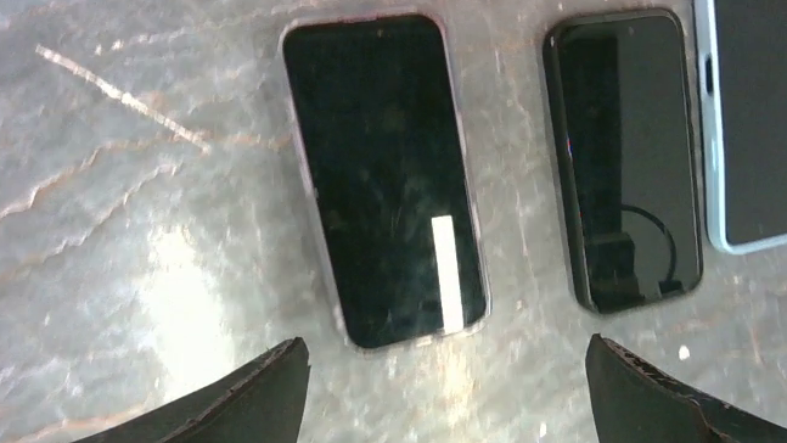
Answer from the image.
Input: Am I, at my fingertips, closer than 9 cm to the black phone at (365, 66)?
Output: No.
